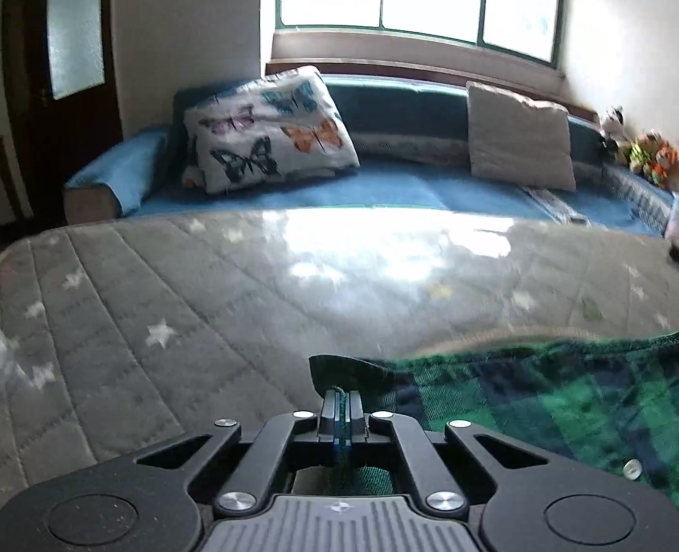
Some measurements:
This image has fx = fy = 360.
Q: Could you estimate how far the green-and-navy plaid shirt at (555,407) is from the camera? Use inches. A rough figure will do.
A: 7
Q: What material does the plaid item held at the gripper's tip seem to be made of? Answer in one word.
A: Fabric
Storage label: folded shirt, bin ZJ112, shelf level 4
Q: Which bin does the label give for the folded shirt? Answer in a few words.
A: Bin ZJ112
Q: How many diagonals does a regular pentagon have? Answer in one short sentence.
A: A regular pentagon has five diagonals.
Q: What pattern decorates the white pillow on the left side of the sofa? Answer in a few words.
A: Colorful butterflies
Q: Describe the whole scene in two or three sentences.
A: A dark gripper reaches over a table with a grey, star-patterned quilted covering, where a green and navy plaid garment lies. Behind the table is a blue sofa with two pillows and some stuffed toys at its right end. A window above the sofa lets in bright daylight, and a dark door stands on the left.
